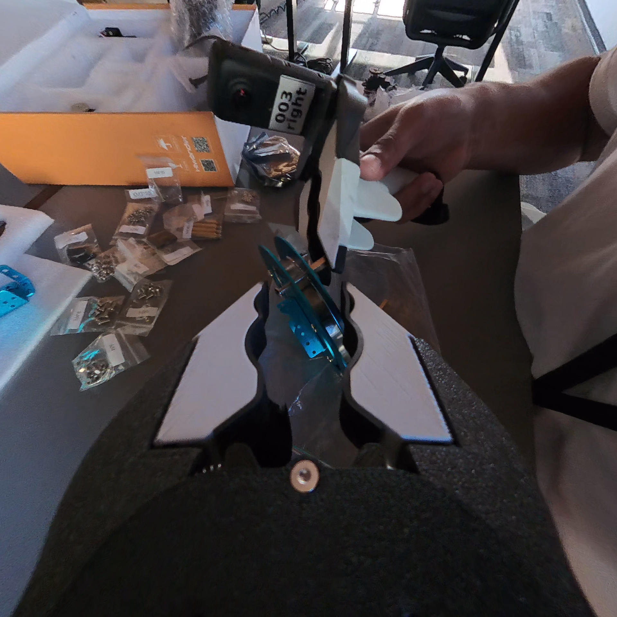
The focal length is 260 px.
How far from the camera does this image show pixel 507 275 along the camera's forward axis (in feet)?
0.921

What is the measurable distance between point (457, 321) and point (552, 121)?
0.226 m

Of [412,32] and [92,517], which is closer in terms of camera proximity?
[92,517]

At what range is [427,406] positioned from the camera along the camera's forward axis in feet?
0.228

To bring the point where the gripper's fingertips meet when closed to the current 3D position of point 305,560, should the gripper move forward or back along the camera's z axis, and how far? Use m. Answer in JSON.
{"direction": "back", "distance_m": 0.111}

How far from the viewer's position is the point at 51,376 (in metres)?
0.230

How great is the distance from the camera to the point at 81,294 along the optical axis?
26.8 centimetres

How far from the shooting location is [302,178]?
0.719 ft

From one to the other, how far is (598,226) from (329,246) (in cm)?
22.3

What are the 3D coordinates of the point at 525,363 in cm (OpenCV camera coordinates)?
(19.8, 5.0, 23.6)

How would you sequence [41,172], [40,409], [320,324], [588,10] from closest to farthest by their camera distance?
[320,324]
[40,409]
[41,172]
[588,10]

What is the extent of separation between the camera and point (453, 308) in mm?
262

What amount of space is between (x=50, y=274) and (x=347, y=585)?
0.373 m

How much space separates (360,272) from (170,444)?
0.248 metres

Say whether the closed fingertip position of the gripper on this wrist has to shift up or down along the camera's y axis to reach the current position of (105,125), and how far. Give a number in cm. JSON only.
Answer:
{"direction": "up", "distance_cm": 18.0}

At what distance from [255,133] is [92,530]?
47.2 centimetres

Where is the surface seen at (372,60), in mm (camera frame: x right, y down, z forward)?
(539, -2075, 2167)

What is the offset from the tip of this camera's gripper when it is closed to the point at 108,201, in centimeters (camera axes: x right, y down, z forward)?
(-25.6, -12.2, 17.9)

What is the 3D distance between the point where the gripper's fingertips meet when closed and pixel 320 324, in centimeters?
2.6

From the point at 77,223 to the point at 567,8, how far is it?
15.964 feet

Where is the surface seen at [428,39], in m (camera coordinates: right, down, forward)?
(0.720, -1.616, 1.552)

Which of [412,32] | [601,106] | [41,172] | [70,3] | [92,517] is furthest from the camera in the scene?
[412,32]

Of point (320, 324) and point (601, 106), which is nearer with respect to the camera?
point (320, 324)

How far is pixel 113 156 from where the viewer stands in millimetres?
306

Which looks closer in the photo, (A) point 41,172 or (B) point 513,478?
(B) point 513,478

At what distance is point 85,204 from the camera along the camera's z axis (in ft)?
1.080

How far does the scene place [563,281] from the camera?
0.720 feet
